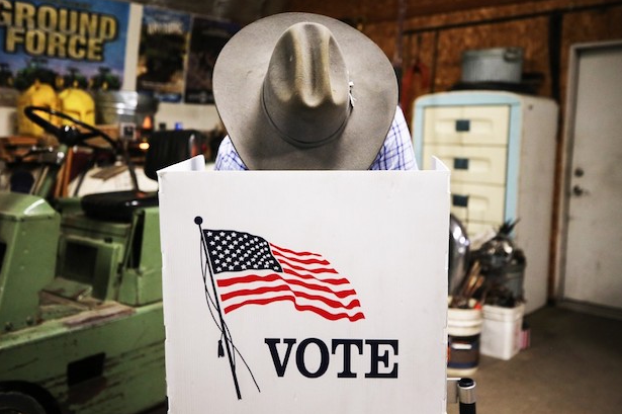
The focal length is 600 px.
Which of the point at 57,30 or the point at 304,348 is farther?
the point at 57,30

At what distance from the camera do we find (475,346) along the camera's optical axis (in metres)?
3.48

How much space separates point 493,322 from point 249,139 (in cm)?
276

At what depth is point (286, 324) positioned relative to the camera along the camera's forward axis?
46.4 inches

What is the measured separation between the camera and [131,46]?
5.15 m

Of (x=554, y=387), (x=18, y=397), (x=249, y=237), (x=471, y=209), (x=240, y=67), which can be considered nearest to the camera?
(x=249, y=237)

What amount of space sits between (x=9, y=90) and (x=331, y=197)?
409 cm

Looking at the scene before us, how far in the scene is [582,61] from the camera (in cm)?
469

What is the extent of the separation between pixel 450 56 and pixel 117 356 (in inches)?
158

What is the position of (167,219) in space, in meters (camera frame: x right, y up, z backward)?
(-0.28, -0.02, -1.16)

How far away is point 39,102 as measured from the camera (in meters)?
4.43

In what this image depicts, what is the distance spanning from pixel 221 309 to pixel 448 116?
367cm

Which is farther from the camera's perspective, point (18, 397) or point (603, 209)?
point (603, 209)

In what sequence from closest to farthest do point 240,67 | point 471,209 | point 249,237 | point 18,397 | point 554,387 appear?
1. point 249,237
2. point 240,67
3. point 18,397
4. point 554,387
5. point 471,209

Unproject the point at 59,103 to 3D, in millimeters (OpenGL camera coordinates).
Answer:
(-1933, 792, -4603)

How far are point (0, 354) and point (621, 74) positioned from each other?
4430mm

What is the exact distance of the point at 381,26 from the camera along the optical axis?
5843 mm

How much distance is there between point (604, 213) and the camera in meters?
4.66

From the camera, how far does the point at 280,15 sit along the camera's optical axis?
1605mm

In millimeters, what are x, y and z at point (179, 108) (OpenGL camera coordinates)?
(-1236, 922, -5638)

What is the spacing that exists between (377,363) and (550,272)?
4.13 m

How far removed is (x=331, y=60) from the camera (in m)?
1.40

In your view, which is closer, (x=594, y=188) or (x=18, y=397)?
(x=18, y=397)
